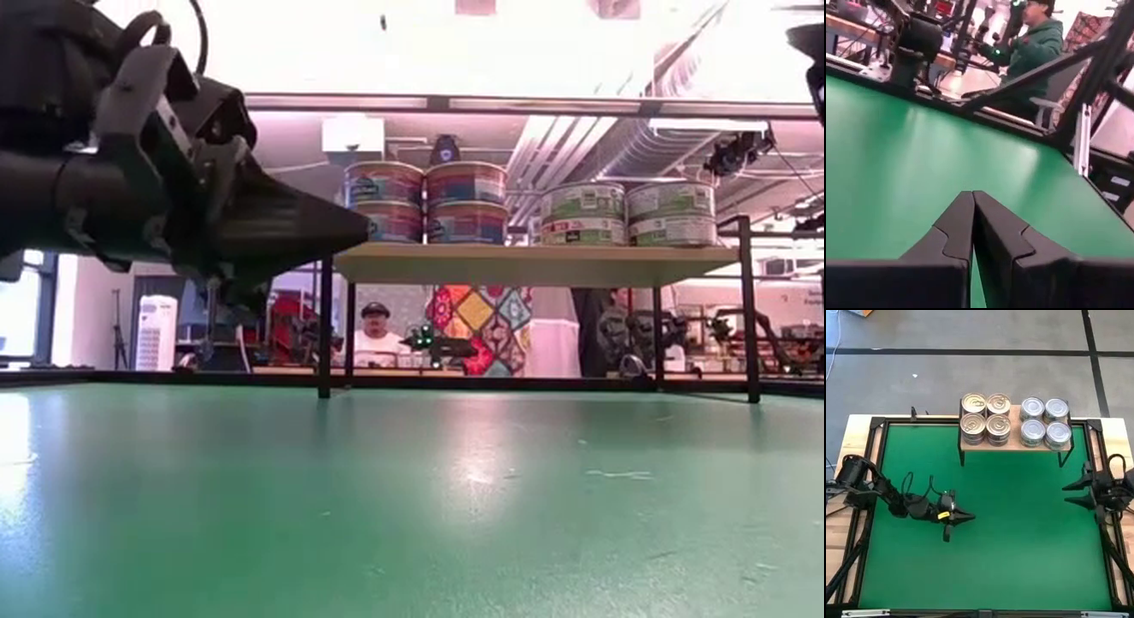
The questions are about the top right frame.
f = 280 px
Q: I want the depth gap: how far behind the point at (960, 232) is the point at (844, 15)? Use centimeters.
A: 138.1 centimeters
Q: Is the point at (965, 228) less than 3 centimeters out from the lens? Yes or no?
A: No
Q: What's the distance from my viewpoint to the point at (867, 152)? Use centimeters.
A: 30.4 centimeters
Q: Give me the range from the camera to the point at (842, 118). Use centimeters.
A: 35.7 centimeters
